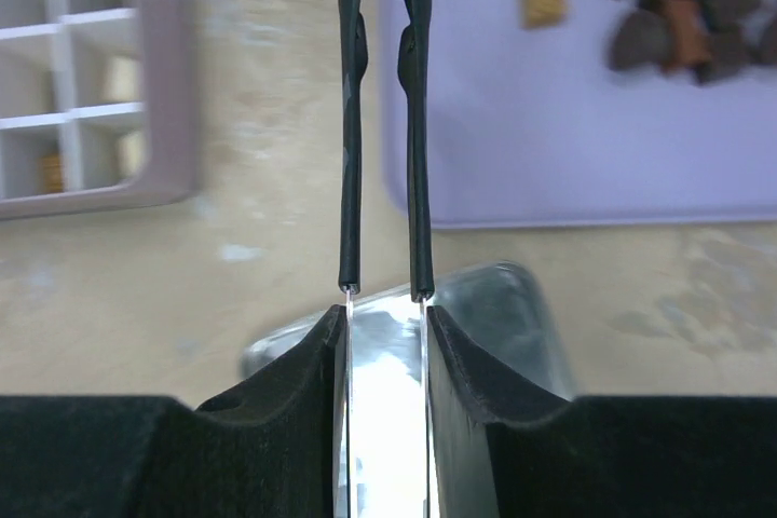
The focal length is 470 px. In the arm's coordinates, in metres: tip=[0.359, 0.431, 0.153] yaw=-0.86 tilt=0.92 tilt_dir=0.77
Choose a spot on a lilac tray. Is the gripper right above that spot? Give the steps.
Lilac tray: pixel (570, 145)
Going straight down, the gripper lands at: (408, 297)
Offset right in the picture ~ 0.095 m
Offset up in the picture ~ 0.089 m
Picture right, in the arm's axes = (cos(yaw), sin(yaw)) = (cos(-0.86), sin(-0.86)) = (0.652, -0.758)
Picture up, in the arm's axes = (-sin(yaw), cos(yaw)) = (0.758, 0.652)
Move = offset right * picture right + offset up * picture up = 0.095 * (0.652, -0.758) + 0.089 * (0.758, 0.652) = (0.129, -0.014) m
New position = tip + move = (0.359, 0.431) + (0.129, -0.014) = (0.488, 0.417) m
Length of the move = sqrt(0.129**2 + (-0.014)**2) = 0.130 m
Lined up (within 0.02 m)? 0.130 >= 0.02, so no
